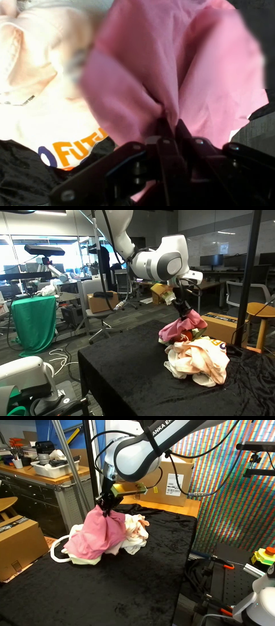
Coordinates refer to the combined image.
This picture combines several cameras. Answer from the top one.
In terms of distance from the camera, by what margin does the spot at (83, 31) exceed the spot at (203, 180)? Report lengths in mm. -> Around 81 millimeters
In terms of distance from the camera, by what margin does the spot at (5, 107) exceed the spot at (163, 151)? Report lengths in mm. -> Around 104 millimeters
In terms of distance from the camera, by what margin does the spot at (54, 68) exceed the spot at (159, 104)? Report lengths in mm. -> Around 31 millimeters
